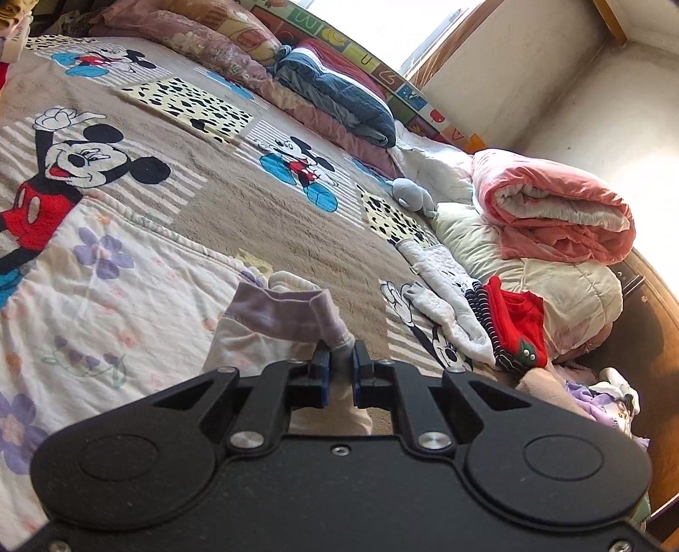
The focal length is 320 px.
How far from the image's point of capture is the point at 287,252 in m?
0.404

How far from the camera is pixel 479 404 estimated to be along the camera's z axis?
6.9 cm

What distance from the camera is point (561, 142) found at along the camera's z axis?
1.370 m

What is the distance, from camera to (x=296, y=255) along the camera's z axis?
16.14 inches

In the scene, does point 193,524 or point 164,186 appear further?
point 164,186

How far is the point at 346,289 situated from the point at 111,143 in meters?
0.387

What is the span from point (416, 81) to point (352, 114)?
2.112 ft

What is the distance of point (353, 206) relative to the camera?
0.703 metres

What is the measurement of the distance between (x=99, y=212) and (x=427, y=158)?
1207mm

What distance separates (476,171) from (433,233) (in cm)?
30.7

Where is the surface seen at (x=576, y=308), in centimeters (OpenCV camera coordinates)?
(62.4, 8.9, 66.4)

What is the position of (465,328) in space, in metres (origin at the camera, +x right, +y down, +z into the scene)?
(0.236, 0.103, 0.563)

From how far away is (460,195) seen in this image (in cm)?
117.7

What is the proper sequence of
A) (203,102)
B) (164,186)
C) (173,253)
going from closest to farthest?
1. (173,253)
2. (164,186)
3. (203,102)

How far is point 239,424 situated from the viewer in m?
0.063

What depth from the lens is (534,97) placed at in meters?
1.471

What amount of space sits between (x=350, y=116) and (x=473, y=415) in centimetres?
123.1

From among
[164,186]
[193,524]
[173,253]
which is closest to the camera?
[193,524]

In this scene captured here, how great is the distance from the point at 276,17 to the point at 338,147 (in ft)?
2.735

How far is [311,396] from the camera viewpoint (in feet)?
0.320

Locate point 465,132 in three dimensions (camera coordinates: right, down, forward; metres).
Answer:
(0.728, -0.831, 1.627)

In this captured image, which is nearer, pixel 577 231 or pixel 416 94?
pixel 577 231
